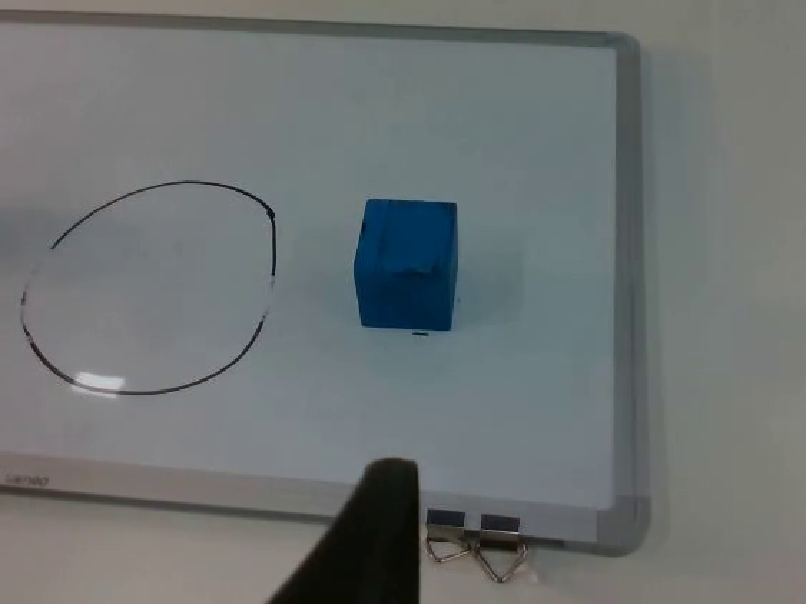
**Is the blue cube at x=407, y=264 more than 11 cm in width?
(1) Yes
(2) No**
(2) No

